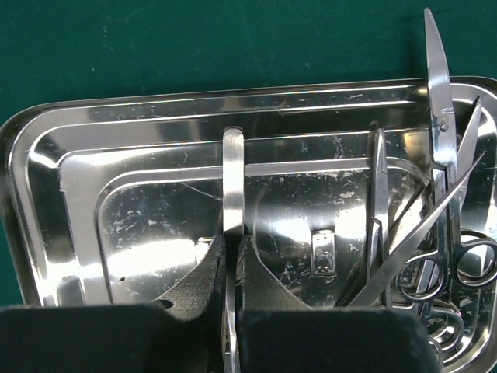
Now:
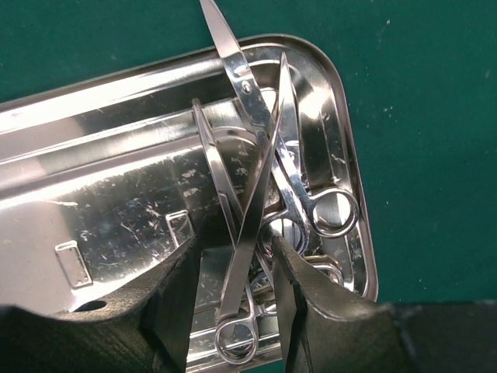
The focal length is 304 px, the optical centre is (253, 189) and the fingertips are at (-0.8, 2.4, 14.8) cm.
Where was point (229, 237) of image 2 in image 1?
[366, 264]
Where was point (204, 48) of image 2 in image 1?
[409, 78]
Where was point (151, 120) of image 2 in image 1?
[325, 134]
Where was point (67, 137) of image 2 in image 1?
[238, 134]
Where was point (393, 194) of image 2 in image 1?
out of view
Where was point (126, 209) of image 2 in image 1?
[276, 216]
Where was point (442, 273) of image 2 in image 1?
out of view
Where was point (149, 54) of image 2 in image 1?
[343, 70]
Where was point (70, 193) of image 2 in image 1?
[224, 189]
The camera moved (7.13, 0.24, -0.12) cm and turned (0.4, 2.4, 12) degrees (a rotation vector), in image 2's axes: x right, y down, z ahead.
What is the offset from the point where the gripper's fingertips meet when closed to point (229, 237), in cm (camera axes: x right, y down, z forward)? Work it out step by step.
Match in image 1: (366, 264)
Lens distortion: small
Without the rotation = (366, 264) rotated by (-0.4, -2.4, -12) degrees = (365, 242)
Shift in x = 365 − 229 = 136 px
Pixels from centre = 365 − 253 = 112 px
Depth = (focal length × move right − pixels from centre × move ahead) ÷ shift = (304 × 7.13 − 112 × (-0.12)) ÷ 136 = (2167.52 − (-13.44)) ÷ 136 = 2180.96 ÷ 136 = 16.0 cm
Right of the camera = (x − centre x) × depth ÷ focal length = (229 − 253) × 16.0 ÷ 304 = -1.3 cm
Down from the camera = (y − centre y) × depth ÷ focal length = (237 − 189) × 16.0 ÷ 304 = 2.5 cm
From the fingertips = (right, down, depth) − fingertips = (-1.3, 2.5, 16.0) − (-0.8, 2.4, 14.8) = (-0.5, 0.1, 1.2) cm
Would the fingertips close on that exact spot? maybe
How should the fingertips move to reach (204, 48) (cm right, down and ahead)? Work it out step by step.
Match in image 1: (409, 78)
Lens distortion: small
Without the rotation = (409, 78) rotated by (-0.4, -2.4, -12) degrees = (367, 54)
Shift in x = 367 − 204 = 163 px
Pixels from centre = 367 − 253 = 114 px
Depth = (focal length × move right − pixels from centre × move ahead) ÷ shift = (304 × 7.13 − 114 × (-0.12)) ÷ 163 = (2167.52 − (-13.68)) ÷ 163 = 2181.2 ÷ 163 = 13.4 cm
Right of the camera = (x − centre x) × depth ÷ focal length = (204 − 253) × 13.4 ÷ 304 = -2.2 cm
Down from the camera = (y − centre y) × depth ÷ focal length = (48 − 189) × 13.4 ÷ 304 = -6.2 cm
From the fingertips = (right, down, depth) − fingertips = (-2.2, -6.2, 13.4) − (-0.8, 2.4, 14.8) = (-1.4, -8.6, -1.4) cm
Would the fingertips close on that exact spot? no
